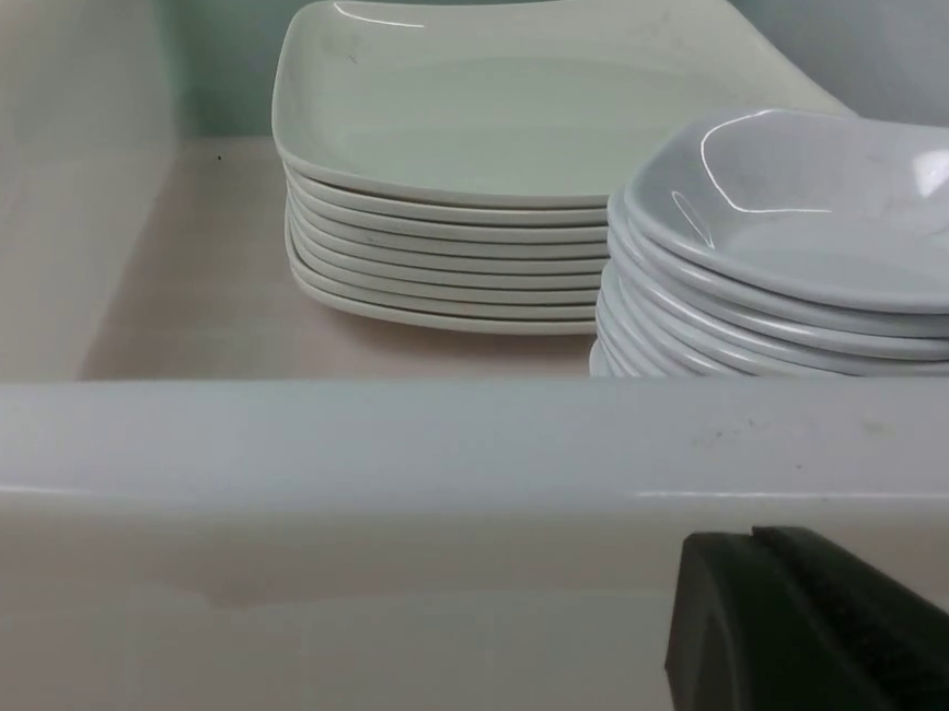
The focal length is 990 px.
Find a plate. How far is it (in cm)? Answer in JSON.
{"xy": [499, 104], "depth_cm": 50.0}
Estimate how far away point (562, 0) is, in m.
0.561
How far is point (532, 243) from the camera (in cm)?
36.9
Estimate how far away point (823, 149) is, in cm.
33.4
